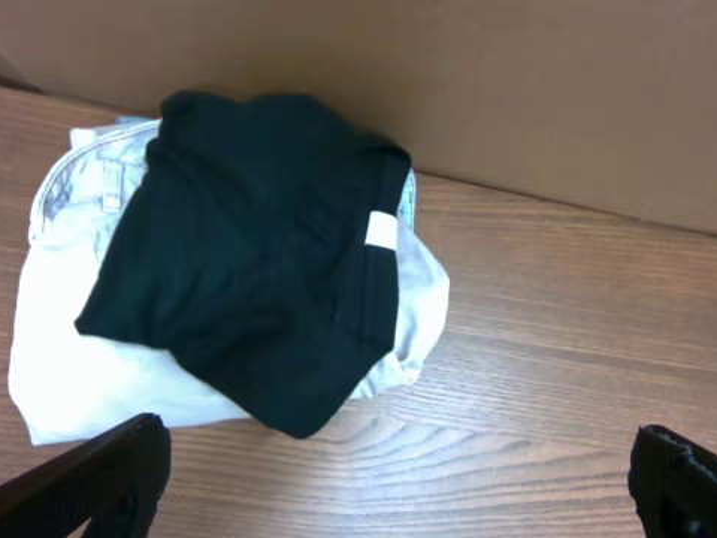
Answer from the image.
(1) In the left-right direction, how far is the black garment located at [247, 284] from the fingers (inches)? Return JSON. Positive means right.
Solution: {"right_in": -4}
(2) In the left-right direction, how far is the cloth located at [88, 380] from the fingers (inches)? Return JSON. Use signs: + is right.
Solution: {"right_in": -8}
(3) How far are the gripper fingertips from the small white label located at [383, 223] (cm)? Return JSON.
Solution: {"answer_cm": 29}
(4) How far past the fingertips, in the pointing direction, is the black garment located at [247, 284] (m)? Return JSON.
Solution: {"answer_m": 0.23}
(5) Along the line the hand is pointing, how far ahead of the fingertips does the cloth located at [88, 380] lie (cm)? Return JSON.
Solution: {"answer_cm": 19}
